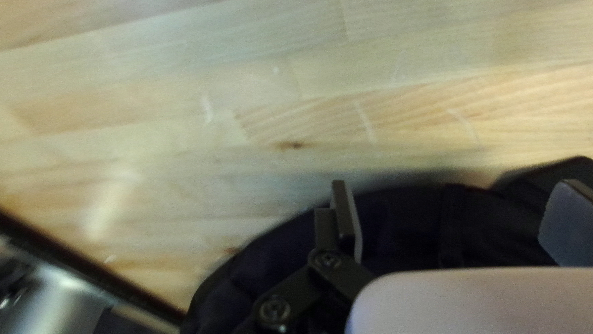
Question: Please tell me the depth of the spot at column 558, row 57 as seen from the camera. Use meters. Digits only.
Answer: 0.144

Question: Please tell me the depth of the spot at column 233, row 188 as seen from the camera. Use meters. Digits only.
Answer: 0.252

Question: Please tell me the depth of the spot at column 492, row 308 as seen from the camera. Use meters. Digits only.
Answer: 0.071

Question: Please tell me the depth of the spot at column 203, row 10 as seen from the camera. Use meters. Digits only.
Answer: 0.148

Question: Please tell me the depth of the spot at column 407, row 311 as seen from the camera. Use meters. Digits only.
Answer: 0.072

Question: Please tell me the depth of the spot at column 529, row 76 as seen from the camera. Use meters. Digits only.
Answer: 0.153

